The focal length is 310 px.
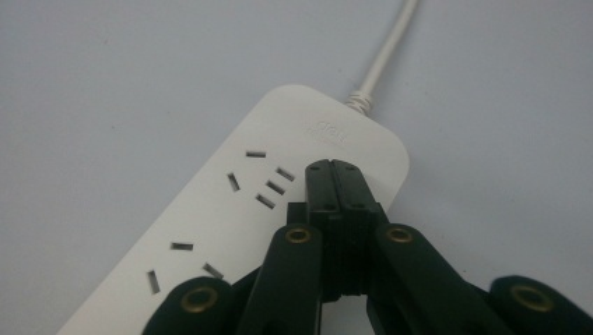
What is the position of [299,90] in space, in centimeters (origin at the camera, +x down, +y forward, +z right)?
(-3.5, 14.0, 0.2)

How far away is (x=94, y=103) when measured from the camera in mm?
167

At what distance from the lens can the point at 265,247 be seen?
0.11 metres

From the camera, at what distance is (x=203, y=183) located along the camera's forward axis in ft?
0.39

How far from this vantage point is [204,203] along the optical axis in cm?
11.7

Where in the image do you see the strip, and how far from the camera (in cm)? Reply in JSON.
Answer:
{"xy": [231, 231], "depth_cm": 11.2}

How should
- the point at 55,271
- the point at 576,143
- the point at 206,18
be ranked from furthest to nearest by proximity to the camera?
the point at 206,18
the point at 576,143
the point at 55,271

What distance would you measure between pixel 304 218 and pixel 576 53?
0.22 m

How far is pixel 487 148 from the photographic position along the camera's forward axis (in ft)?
0.53

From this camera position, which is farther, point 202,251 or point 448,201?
point 448,201

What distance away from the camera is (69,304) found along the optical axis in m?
0.12

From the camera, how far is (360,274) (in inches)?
3.04

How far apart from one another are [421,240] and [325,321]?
0.228 ft

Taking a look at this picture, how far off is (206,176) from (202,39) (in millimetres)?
108

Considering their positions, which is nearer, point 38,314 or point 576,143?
point 38,314

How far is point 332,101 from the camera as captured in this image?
0.14 metres

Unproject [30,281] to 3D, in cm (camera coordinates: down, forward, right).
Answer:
(4.9, 12.9, -11.3)

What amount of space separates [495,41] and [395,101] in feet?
0.28
